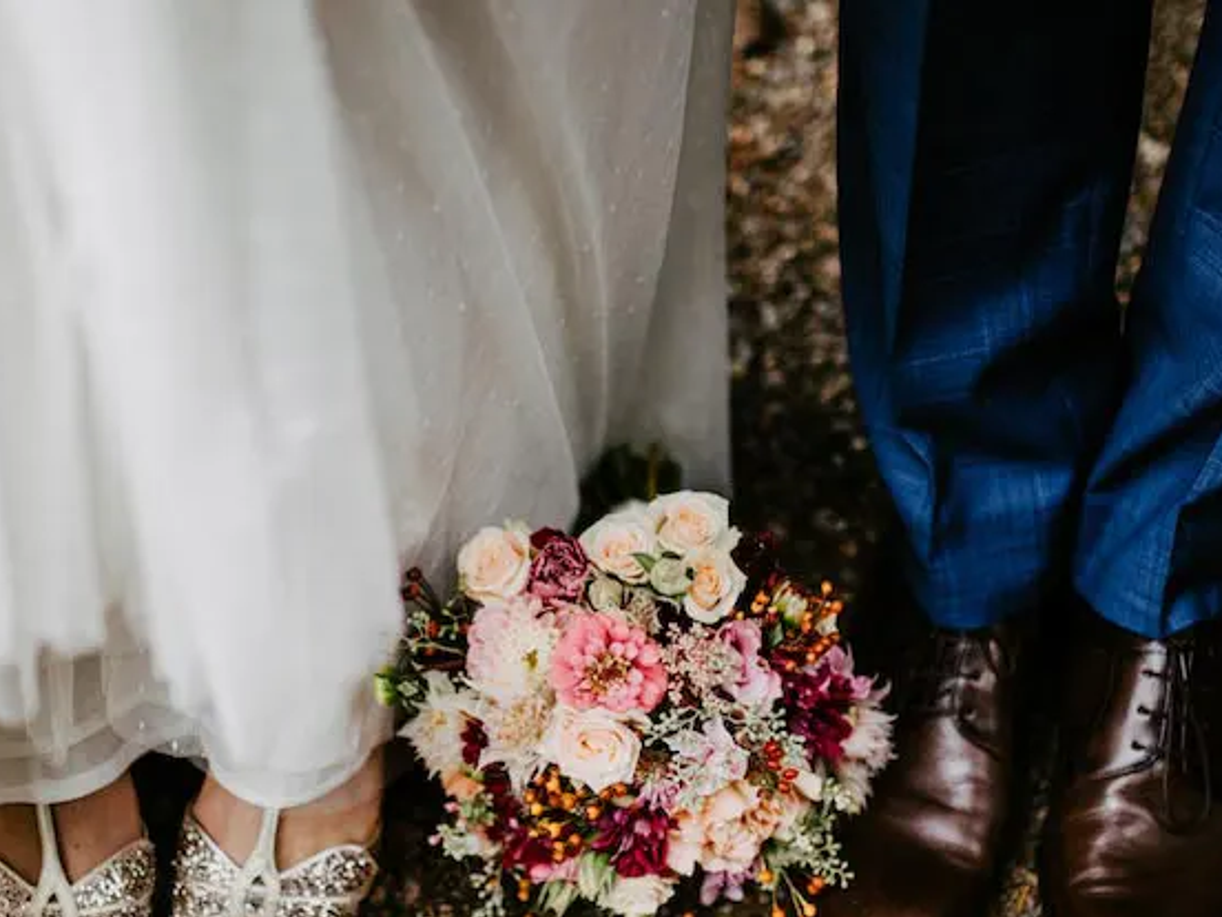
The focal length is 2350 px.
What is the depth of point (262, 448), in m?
0.866
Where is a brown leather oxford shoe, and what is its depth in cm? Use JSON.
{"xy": [1158, 833], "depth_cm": 107.7}
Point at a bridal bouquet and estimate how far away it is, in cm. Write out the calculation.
Position in the image: (636, 714)
Endpoints: (401, 643), (866, 785)
Apparent size = sqrt((866 - 401)^2 + (785 - 643)^2) = 486 px
Actual size ≈ 21.3 cm
Depth = focal length * actual size / apparent size = 2350 * 21.3 / 486 = 103.0 cm
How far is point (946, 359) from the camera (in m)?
0.989
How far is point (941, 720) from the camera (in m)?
1.100
